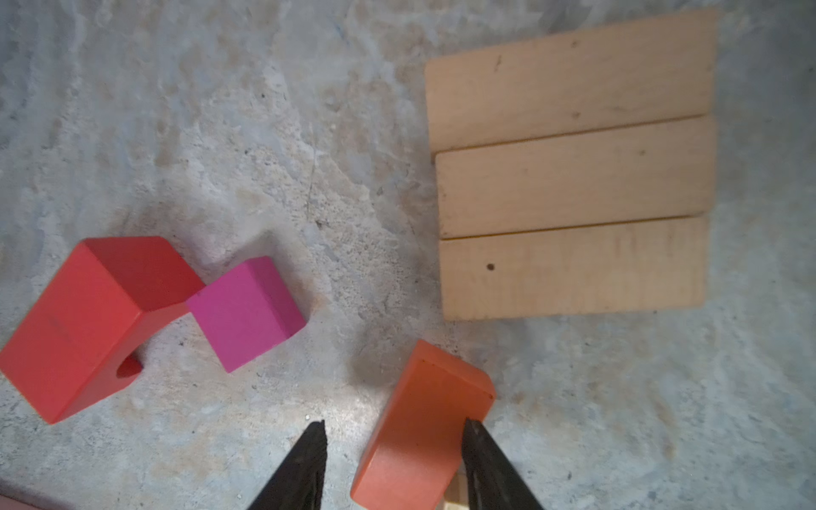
With x increasing rightward in the image, would sorting the list [the orange block located at (446, 392), the magenta cube located at (245, 310)] by descending x leave it unchanged? Return JSON.
Answer: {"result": "yes"}
Sweeping your gaze from the left side of the picture, which of the magenta cube located at (245, 310) or the orange block located at (446, 392) would you notice later? Return JSON.
Answer: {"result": "the orange block"}
